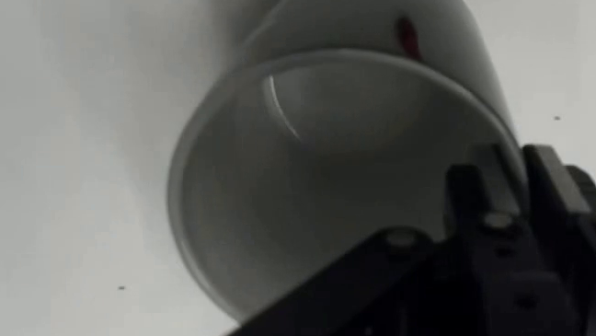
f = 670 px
Tell me which of the surface at (306, 288) and the surface at (98, 129) sits nearer to the lens. Reply in plain English.

In the depth comparison of the surface at (306, 288) and the surface at (98, 129), the closer one is the surface at (306, 288).

Work out which of the surface at (487, 288) and the surface at (53, 225) is closer to the camera. Reply in plain English.

Between the surface at (487, 288) and the surface at (53, 225), the lens is nearest to the surface at (487, 288).

What is the true 3D distance from the surface at (521, 27) to the surface at (98, 129)? Reply in plain English.

The distance from the surface at (521, 27) to the surface at (98, 129) is 16.7 cm.

Camera-to-surface at (311, 174) range? Reply in plain English.

The surface at (311, 174) appears at a camera distance of 24.0 cm.

How far is the surface at (220, 67) to the surface at (311, 174)? Reply in plain English.

Measured point to point, the surface at (220, 67) and the surface at (311, 174) are 5.4 cm apart.

Not the pixel distance, the real one: how far is the surface at (53, 225) from the surface at (487, 288)? Reply in plain English.

The surface at (53, 225) and the surface at (487, 288) are 20.6 cm apart.

How far is the surface at (220, 67) from me, looking through this camera? Reply in plain English.

From the look of it, the surface at (220, 67) is 25.6 cm from the camera.

distance from camera to the surface at (521, 27)? Reply in plain English.

Measured from the camera, the surface at (521, 27) is 26.0 cm away.

